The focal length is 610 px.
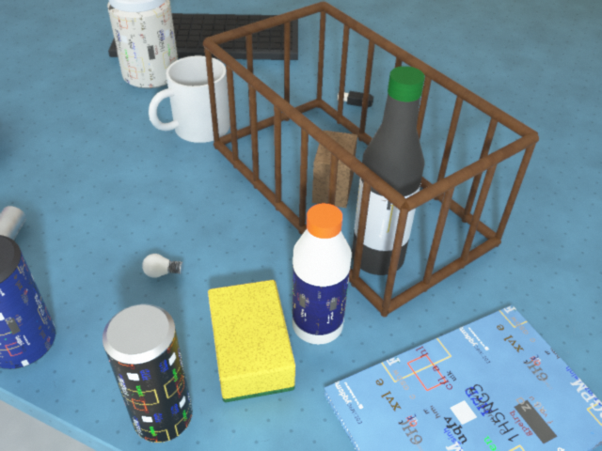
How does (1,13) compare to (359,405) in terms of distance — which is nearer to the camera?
(359,405)

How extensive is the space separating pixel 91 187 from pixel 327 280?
14.74 inches

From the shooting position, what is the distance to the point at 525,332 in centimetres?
61.0

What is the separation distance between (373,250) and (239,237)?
16.1 cm

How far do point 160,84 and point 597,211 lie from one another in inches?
24.65

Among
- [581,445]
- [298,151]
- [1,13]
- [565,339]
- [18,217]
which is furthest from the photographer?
[1,13]

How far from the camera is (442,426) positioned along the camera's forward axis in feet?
1.766

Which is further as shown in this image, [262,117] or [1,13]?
[1,13]

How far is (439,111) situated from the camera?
0.894m

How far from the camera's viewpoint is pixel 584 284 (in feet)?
2.192

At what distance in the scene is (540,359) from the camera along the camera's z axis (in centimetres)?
58.8

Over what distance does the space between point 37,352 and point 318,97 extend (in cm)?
50.9

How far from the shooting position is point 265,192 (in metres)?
0.745

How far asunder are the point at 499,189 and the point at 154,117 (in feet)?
1.475

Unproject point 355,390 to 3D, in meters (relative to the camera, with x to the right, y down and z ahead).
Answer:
(0.049, 0.151, 0.561)

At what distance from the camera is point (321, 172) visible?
71.3cm

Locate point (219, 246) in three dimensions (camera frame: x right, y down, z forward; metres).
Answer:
(-0.092, 0.024, 0.697)

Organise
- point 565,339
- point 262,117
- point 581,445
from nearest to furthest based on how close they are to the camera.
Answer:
point 581,445 → point 565,339 → point 262,117

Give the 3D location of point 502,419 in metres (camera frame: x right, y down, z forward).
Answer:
(0.179, 0.172, 0.544)

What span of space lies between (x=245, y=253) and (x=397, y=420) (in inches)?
9.93

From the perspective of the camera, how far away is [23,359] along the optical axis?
1.874ft

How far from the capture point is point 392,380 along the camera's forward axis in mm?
569

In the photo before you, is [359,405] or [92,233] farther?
[92,233]
